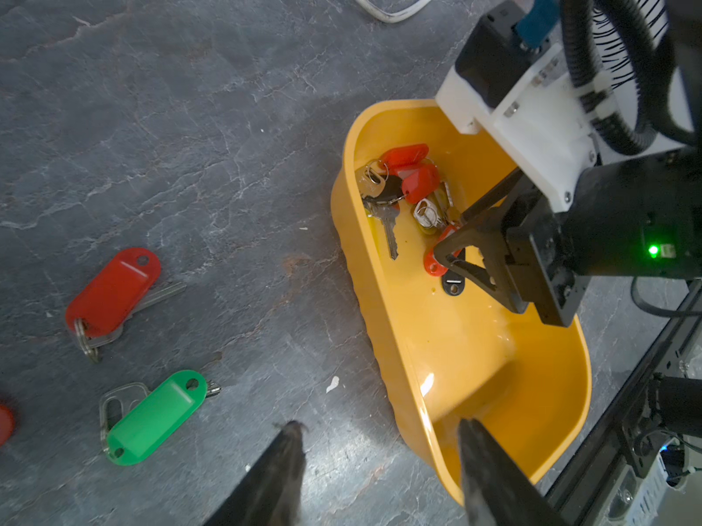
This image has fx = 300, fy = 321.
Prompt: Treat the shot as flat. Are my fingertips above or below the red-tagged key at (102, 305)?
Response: Below

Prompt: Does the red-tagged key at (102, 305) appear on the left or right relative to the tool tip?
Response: Left

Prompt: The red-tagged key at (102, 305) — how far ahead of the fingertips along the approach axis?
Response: 6.5 centimetres

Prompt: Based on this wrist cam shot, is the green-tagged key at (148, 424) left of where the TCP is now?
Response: Yes

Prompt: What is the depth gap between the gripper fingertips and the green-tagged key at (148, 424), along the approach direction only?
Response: 3.9 centimetres

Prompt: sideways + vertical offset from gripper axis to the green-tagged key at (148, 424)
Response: 12.0 centimetres to the left, 4.9 centimetres down

